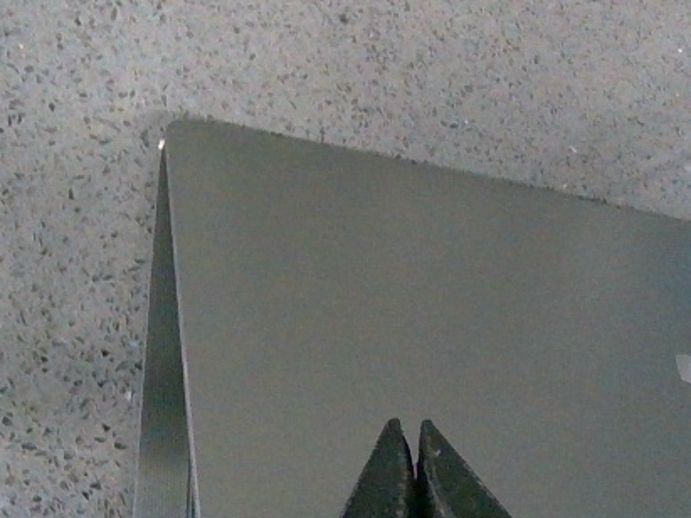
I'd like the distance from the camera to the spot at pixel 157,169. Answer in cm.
20.3 centimeters.
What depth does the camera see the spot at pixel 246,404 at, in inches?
6.4 inches.
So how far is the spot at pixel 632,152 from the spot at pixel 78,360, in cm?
25.6 centimeters.
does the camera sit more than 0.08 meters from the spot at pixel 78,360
Yep.
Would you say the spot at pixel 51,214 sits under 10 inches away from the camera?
Yep.
